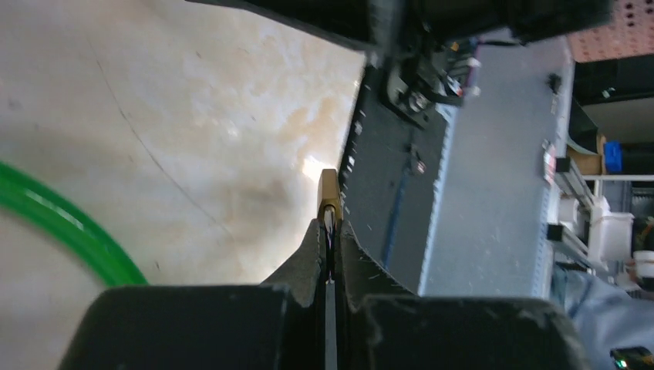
lens-to-spot at x=110, y=239 distance:
12.6 cm.
the spot at x=635, y=196 observed depth:
276.4 cm.
the spot at x=164, y=191 observed depth:
14.8 cm.
deeper object, the spot at x=327, y=137 vs the spot at x=638, y=75:
The spot at x=638, y=75.
viewer distance to the spot at x=62, y=196:
11.6 cm.
the spot at x=62, y=181 distance to camera:
12.2 cm.
